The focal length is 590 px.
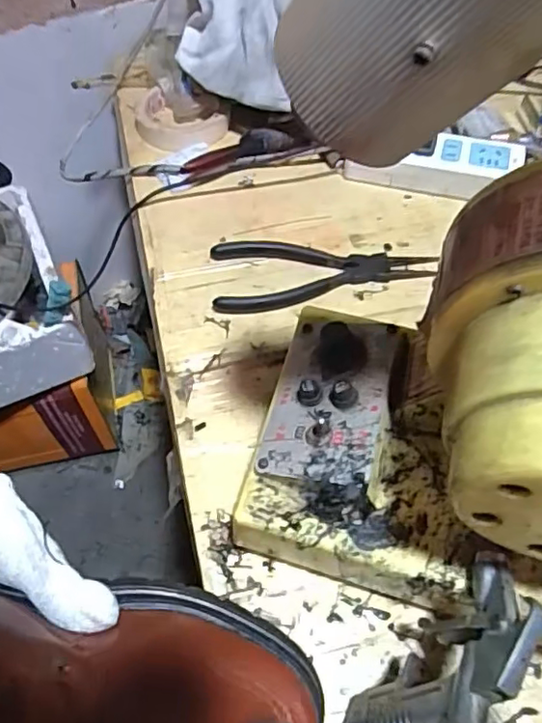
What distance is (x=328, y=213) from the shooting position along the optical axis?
54.9 cm

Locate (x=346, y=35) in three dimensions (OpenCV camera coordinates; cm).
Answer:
(2.1, -9.5, 17.7)

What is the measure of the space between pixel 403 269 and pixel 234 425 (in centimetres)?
20.3

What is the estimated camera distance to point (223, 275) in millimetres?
510

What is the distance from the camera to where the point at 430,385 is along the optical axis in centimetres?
34.5

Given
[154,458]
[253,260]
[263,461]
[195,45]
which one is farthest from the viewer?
[154,458]

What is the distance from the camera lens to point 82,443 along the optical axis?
898mm

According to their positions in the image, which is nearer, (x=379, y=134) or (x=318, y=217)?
(x=379, y=134)

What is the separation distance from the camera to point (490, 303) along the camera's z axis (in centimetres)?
25.3

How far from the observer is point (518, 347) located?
0.764 ft

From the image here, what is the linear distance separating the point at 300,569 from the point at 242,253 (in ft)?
0.90

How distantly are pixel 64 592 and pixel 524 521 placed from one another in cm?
20.9

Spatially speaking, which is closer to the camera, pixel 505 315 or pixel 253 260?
pixel 505 315

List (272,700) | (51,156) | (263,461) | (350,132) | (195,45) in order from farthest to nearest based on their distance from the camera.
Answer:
(51,156) > (195,45) > (263,461) > (272,700) > (350,132)

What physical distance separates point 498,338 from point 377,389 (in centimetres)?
11.9

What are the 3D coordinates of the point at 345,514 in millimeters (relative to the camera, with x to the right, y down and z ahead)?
(41, 87, 337)

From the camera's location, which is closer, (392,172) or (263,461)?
(263,461)

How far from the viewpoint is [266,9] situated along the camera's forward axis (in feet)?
1.85

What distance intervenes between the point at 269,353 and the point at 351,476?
16.5 centimetres

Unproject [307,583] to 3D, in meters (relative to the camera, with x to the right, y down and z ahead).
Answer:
(0.021, 0.138, 0.367)

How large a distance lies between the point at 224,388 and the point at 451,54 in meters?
0.32

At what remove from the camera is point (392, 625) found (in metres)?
0.36

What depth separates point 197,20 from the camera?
57.8 cm
